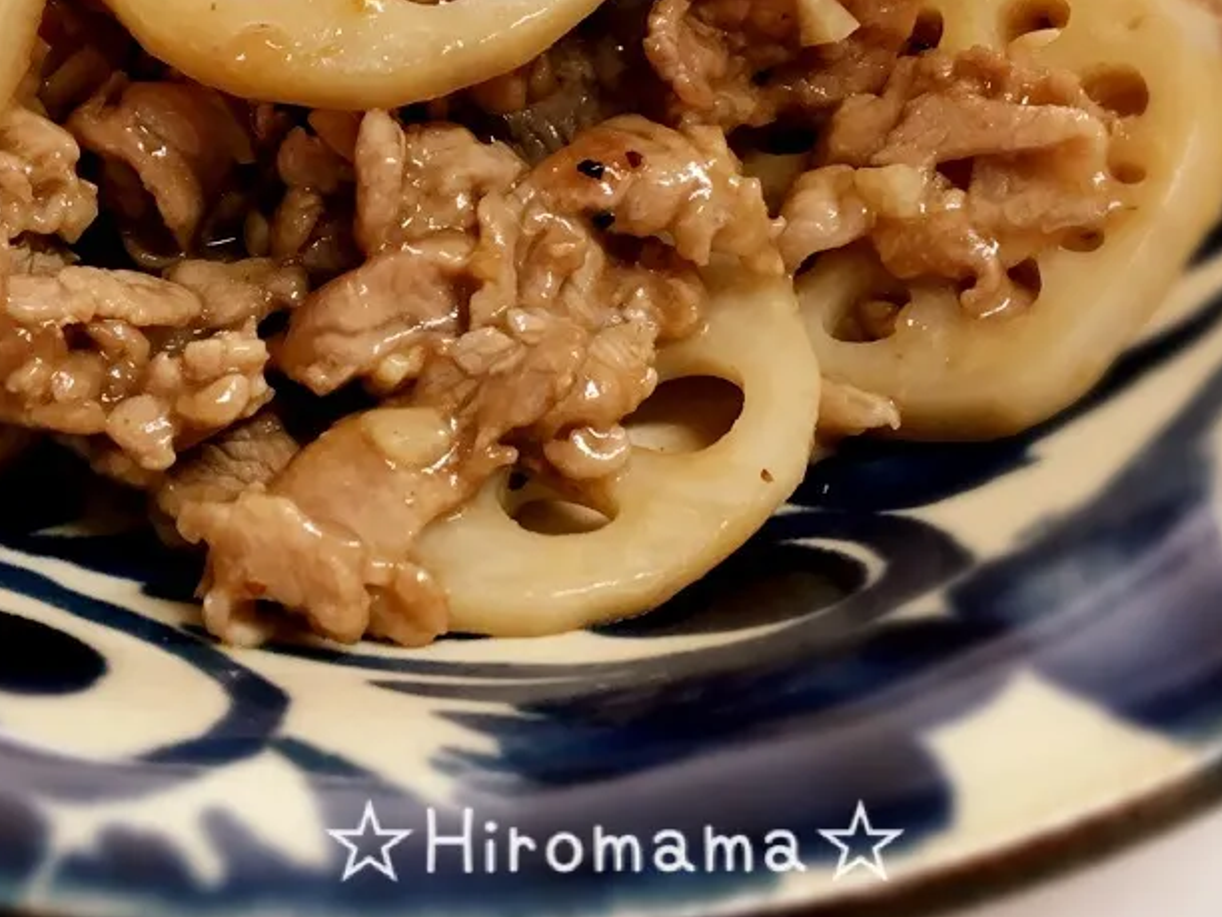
### How far away does the point at 865,316 sit from the point where this was shot?
1) 10.4 inches
2) 5.4 inches
1) 10.4 inches

### Calculate the distance from the point at 945,682 to the cooked meat piece at 929,186.
1) 2.5 inches
2) 4.0 inches
1) 2.5 inches

### Tell me how far into the scene the cooked meat piece at 929,186 sits, measured from the camera.
1) 6.3 inches
2) 10.3 inches
2) 10.3 inches

### Which is nearer to the camera, would you say: the point at 1157,12 or the point at 945,682?
1) the point at 1157,12
2) the point at 945,682
2) the point at 945,682

### How far is the point at 849,8 from where the picture was taken?
1) 10.5 inches
2) 6.7 inches
1) 10.5 inches

### Between the point at 1157,12 and the point at 849,8, how far is it?
1) 1.2 inches
2) 2.0 inches
3) 6.3 inches
4) 3.6 inches
1) 1.2 inches

